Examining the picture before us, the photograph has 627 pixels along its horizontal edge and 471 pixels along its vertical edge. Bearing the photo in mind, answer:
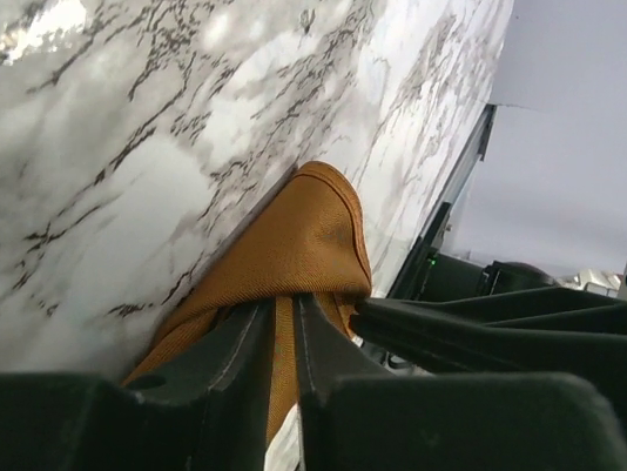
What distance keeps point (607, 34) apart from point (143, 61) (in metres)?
0.612

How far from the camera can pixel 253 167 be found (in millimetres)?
130

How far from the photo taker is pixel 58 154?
7.3cm

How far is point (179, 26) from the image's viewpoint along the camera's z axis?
0.088m

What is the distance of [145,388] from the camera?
67 millimetres

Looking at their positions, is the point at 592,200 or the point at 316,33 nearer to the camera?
the point at 316,33

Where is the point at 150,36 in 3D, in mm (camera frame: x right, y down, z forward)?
(-30, -36, 83)

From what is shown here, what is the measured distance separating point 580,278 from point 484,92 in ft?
1.098

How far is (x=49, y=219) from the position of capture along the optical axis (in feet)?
0.248

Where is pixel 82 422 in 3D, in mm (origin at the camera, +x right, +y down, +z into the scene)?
(-18, 14, 34)

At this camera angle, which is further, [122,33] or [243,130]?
[243,130]

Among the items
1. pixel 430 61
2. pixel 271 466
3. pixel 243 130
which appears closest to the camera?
pixel 243 130

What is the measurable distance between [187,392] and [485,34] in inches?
17.93

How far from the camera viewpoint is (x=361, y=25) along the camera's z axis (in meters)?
0.166

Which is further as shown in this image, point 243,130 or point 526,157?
point 526,157

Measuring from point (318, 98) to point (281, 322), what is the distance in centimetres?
7.5

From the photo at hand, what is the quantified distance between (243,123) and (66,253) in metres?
0.056

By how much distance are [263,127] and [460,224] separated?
0.721 metres

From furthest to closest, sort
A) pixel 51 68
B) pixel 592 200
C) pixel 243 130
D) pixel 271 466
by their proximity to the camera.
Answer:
1. pixel 592 200
2. pixel 271 466
3. pixel 243 130
4. pixel 51 68

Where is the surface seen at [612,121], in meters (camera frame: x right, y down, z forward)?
(0.378, -0.144, 0.590)

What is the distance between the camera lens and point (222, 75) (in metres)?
0.105

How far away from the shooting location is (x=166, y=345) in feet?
0.358

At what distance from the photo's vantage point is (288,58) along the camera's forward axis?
12.8 centimetres
